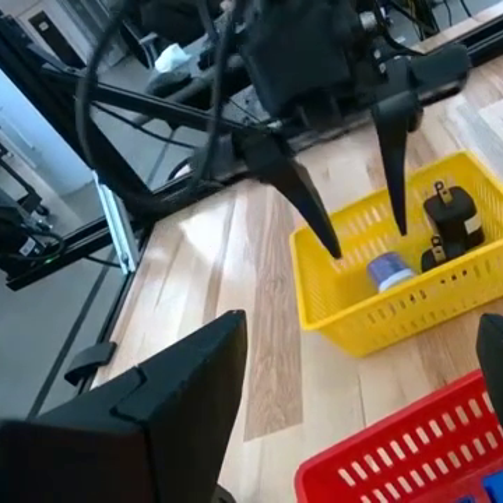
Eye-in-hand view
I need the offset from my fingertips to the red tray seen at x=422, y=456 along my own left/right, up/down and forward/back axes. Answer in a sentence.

It's 3.9 cm to the right, 11.3 cm down and 7.6 cm forward.

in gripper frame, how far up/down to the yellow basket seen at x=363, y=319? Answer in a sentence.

The up/down move of the end effector in its own frame that lines it up with the yellow basket seen at x=363, y=319 is 8.3 cm down.

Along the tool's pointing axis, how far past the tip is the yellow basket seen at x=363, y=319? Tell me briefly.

15.7 cm or so.

